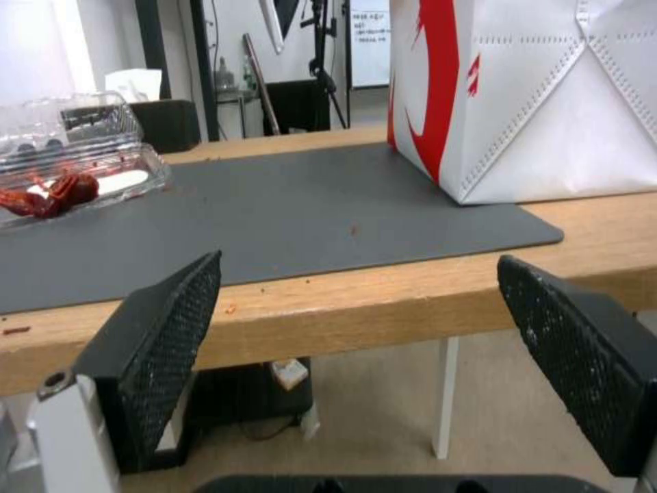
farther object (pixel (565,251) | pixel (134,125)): Pixel (134,125)
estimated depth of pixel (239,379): 1251 mm
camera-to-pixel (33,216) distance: 340 mm
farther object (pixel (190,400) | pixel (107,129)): Pixel (190,400)
